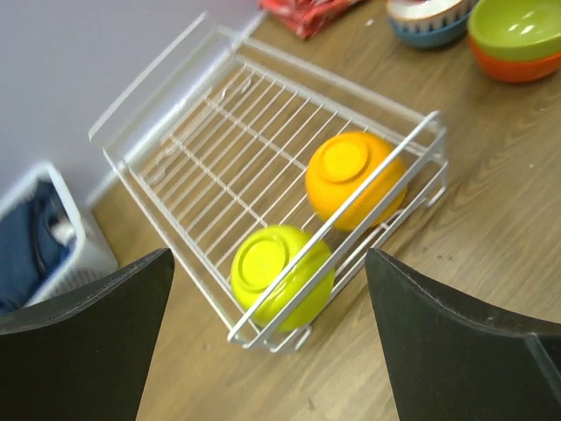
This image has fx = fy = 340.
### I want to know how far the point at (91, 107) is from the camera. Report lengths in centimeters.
60 centimeters

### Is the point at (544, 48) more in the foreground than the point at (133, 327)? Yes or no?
no

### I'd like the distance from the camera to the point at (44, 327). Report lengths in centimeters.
7 centimeters

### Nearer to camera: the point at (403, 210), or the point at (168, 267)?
the point at (168, 267)

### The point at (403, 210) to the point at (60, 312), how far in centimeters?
34 centimeters

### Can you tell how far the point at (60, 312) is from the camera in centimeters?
8 centimeters

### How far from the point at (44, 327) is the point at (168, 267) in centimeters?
7 centimeters

